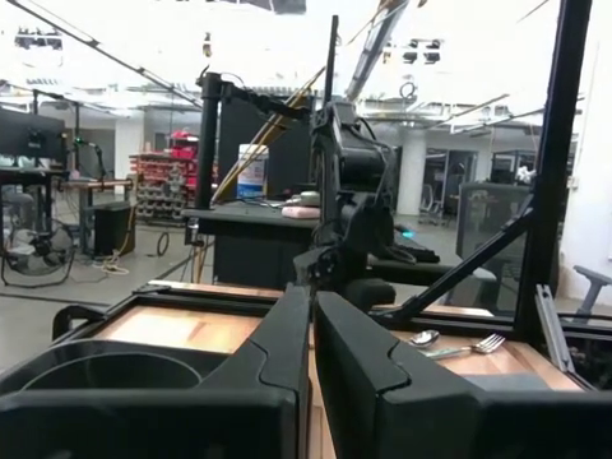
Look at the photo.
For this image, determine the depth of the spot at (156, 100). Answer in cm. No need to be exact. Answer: approximately 509cm
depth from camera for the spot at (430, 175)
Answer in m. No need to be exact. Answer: approximately 4.92m
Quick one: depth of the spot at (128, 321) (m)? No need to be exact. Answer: approximately 0.72m
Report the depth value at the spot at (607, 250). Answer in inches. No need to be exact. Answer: approximately 130in
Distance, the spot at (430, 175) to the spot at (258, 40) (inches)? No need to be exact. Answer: approximately 98in
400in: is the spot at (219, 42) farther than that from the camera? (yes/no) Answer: no
